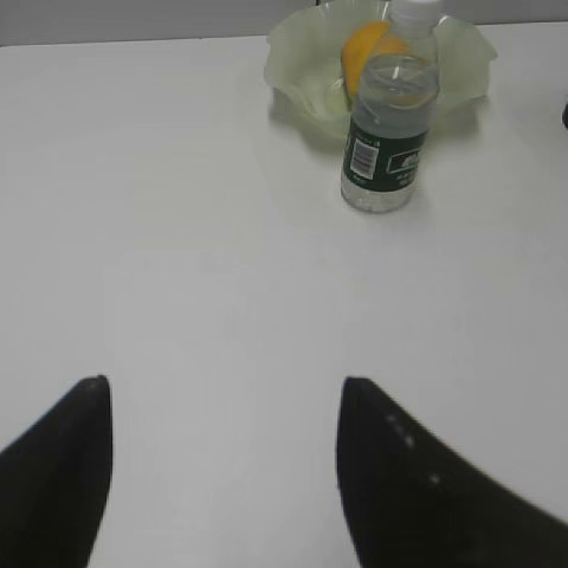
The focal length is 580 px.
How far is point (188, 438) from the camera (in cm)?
35.8
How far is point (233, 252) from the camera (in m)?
0.459
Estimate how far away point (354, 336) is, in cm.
40.1
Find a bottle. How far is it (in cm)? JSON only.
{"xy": [394, 103], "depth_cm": 40.7}
